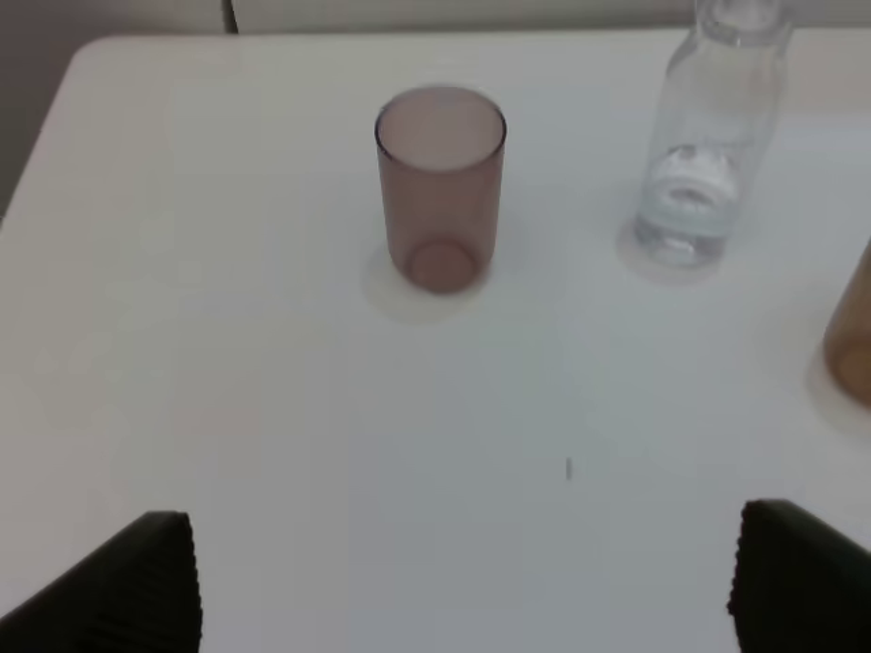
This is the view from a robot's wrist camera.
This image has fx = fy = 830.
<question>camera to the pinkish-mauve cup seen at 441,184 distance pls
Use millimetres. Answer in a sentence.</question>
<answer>From the lens, the pinkish-mauve cup seen at 441,184 is about 408 millimetres away.</answer>
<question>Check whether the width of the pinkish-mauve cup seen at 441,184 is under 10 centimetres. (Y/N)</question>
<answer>Y</answer>
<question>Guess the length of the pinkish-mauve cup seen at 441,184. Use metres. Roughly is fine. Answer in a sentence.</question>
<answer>From one end to the other, the pinkish-mauve cup seen at 441,184 is roughly 0.11 metres.</answer>
